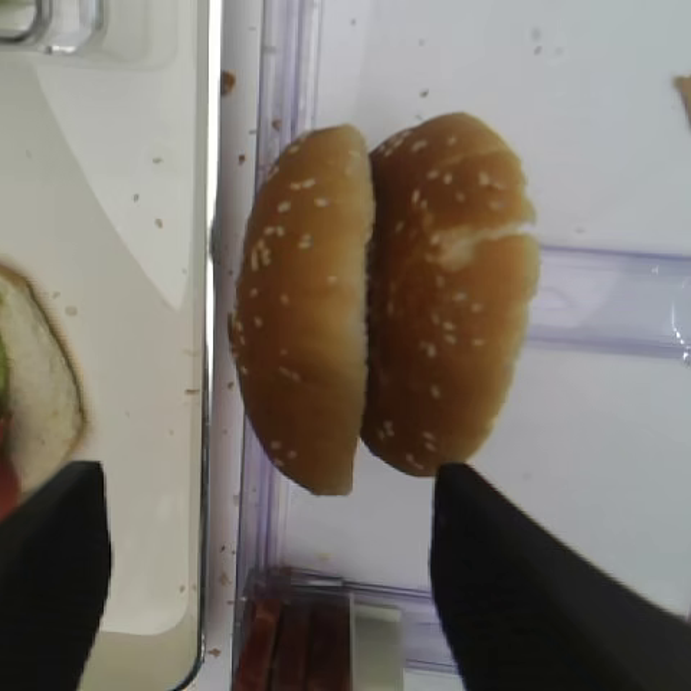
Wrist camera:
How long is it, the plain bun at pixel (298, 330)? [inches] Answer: 3.2
